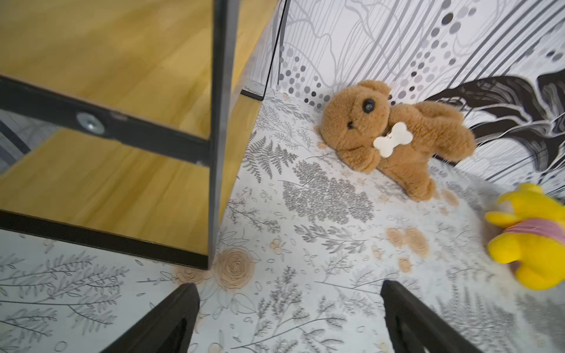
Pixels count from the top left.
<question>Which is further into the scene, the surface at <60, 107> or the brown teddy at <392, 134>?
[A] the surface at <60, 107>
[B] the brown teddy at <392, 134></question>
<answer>B</answer>
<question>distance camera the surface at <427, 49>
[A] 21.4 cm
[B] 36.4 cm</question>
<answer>B</answer>
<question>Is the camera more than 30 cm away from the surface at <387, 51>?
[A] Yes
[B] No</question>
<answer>A</answer>
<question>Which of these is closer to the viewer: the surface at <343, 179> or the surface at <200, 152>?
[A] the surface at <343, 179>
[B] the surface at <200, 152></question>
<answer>B</answer>
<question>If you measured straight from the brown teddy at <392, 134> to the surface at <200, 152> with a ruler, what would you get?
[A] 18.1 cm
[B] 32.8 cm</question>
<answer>B</answer>
